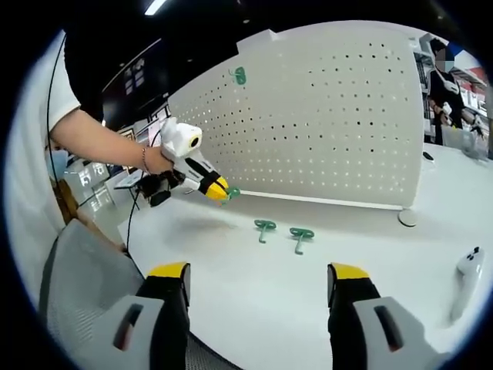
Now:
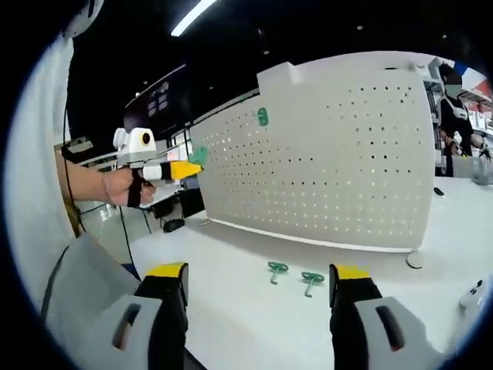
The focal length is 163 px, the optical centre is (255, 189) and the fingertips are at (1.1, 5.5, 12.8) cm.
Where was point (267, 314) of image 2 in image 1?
[258, 275]
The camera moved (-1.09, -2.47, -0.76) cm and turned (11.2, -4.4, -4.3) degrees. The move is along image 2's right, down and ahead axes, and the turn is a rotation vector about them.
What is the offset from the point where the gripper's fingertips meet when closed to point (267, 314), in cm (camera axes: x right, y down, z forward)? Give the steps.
Same point in image 1: (258, 275)
Lens distortion: too large to triangulate
Depth ~ 20.1 cm
Right of the camera ~ 1.9 cm
Down from the camera ~ 19.7 cm
Offset = (right, down, depth) - fingertips = (1.9, 19.7, 20.1) - (1.1, 5.5, 12.8) = (0.8, 14.2, 7.3) cm
Between the fingers? no
